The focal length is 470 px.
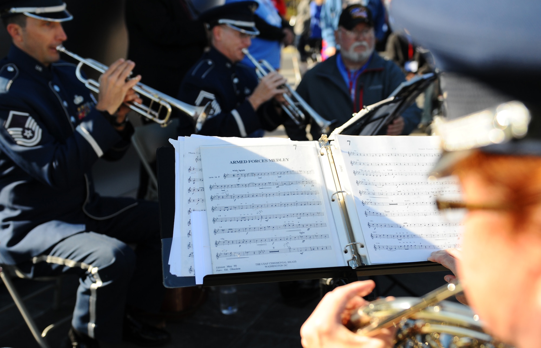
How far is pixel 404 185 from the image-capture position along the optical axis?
4.71 feet

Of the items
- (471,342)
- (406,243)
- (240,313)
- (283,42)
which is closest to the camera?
(471,342)

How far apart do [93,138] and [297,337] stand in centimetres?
135

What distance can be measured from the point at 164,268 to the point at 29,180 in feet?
3.76

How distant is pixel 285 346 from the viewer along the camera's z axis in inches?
88.4

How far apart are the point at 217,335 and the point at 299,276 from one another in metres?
1.26

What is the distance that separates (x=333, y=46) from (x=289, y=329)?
10.1 ft

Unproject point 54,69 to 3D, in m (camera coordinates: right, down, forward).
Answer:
(-1.13, -0.55, 2.46)

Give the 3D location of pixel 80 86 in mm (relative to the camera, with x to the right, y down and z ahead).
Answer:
(-1024, -473, 2539)

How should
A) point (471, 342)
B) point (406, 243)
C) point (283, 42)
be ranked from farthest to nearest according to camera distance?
point (283, 42), point (406, 243), point (471, 342)

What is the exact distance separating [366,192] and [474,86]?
87 centimetres

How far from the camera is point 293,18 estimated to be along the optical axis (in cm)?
1081

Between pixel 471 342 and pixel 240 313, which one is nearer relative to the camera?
pixel 471 342

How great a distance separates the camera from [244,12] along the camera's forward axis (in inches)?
120

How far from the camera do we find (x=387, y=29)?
5.92 meters

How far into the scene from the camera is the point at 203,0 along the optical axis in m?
4.18

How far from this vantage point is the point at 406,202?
140cm

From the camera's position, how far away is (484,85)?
0.52 meters

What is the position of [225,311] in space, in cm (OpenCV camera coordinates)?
(-24, 74, 254)

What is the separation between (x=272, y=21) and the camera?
13.4 feet

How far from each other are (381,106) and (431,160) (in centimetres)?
62

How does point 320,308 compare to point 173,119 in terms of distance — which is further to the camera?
point 173,119

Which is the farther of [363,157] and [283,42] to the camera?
[283,42]
